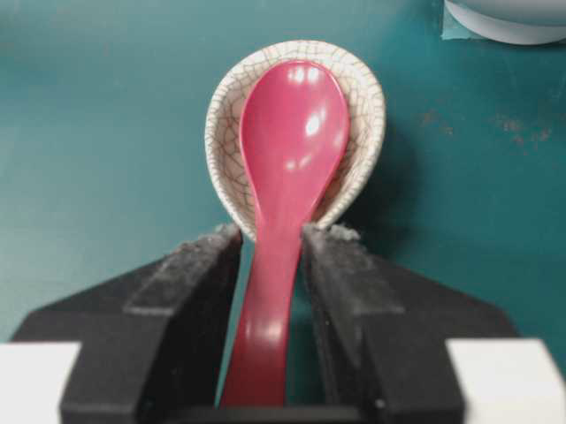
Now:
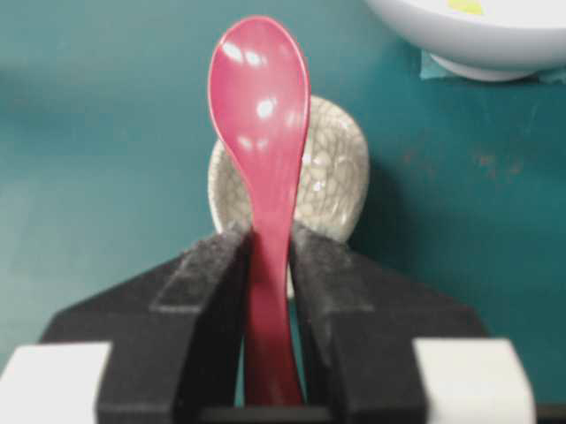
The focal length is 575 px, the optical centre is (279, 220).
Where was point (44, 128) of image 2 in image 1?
[35, 75]
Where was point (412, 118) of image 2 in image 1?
[431, 79]
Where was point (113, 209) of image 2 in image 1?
[103, 161]
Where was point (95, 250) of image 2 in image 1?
[80, 202]
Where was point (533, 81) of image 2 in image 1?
[562, 46]
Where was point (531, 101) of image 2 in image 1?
[562, 66]
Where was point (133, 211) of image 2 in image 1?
[124, 164]
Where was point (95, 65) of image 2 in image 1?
[95, 15]
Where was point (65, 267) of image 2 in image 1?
[47, 218]
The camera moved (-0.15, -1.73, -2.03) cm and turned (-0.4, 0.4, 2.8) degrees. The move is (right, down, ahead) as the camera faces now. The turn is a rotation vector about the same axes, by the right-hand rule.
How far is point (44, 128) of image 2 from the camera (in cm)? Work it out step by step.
In image 1: (35, 75)
Lens distortion: small
Without the rotation = (35, 75) rotated by (0.4, -0.4, -2.8) degrees = (23, 83)
Shift in y = 83 - 128 = -45 px
Pixels from centre = 83 - 220 = -137 px
Depth = (focal length * move down - pixels from centre * move ahead) / shift = (575 * (-1.73) - (-137) * (-2.03)) / (-45) = (-994.75 - 278.11) / (-45) = -1272.86 / (-45) = 28.3 cm
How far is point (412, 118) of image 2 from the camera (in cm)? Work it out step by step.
In image 1: (431, 79)
Lens distortion: small
Without the rotation = (431, 79) rotated by (0.4, -0.4, -2.8) degrees = (420, 68)
Shift in y = 68 - 118 = -50 px
Pixels from centre = 68 - 220 = -152 px
Depth = (focal length * move down - pixels from centre * move ahead) / shift = (575 * (-1.73) - (-152) * (-2.03)) / (-50) = (-994.75 - 308.56) / (-50) = -1303.31 / (-50) = 26.1 cm
